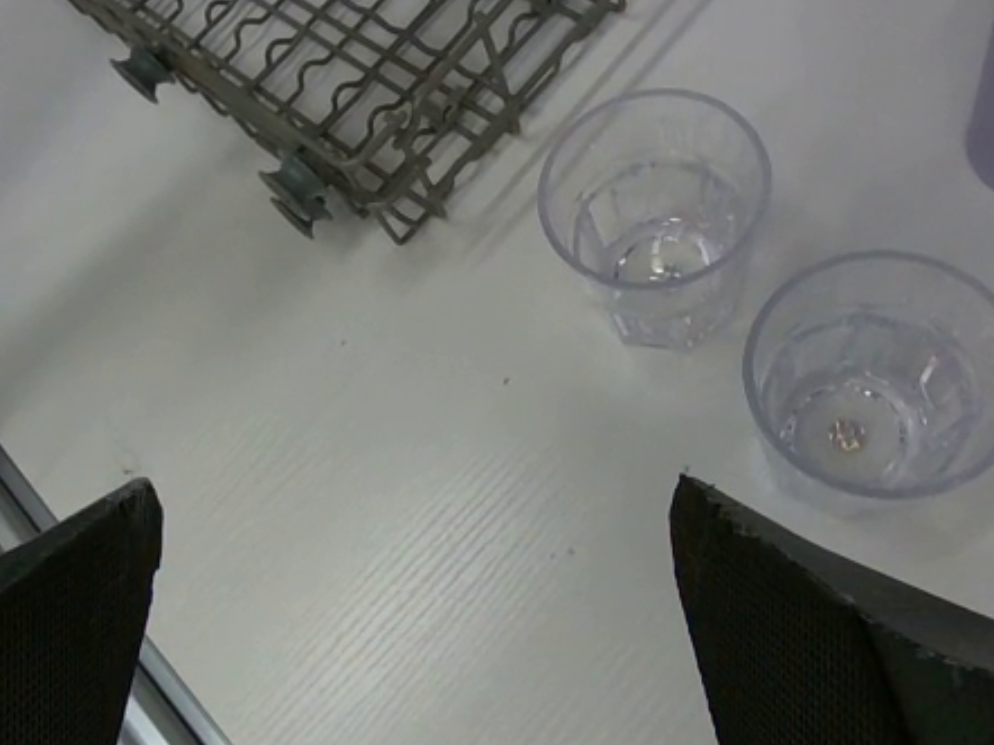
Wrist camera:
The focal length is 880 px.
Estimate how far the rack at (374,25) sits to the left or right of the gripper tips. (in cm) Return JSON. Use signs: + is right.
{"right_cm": -2.3}
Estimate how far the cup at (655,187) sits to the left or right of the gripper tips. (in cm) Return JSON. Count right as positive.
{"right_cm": 10.4}
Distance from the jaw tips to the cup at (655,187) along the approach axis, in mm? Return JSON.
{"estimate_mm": 230}
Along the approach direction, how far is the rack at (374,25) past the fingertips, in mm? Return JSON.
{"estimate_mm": 394}
